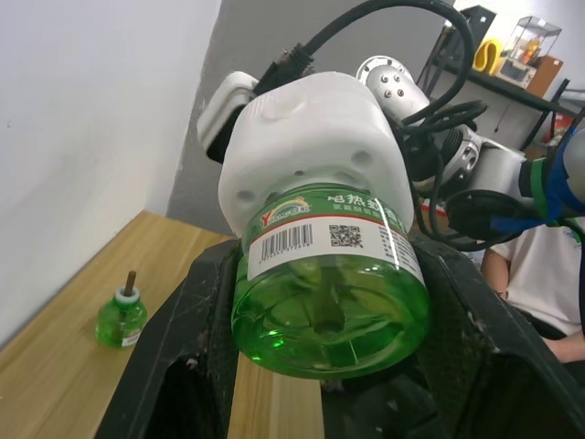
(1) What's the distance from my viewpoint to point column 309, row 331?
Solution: approximately 7.1 centimeters
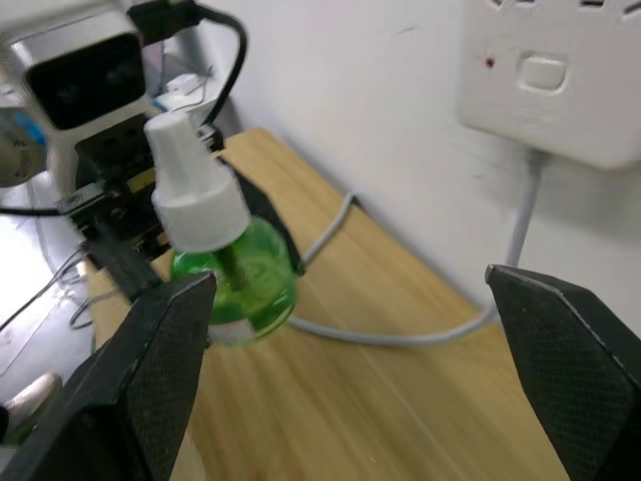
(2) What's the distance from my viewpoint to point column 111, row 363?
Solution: approximately 6.2 centimeters
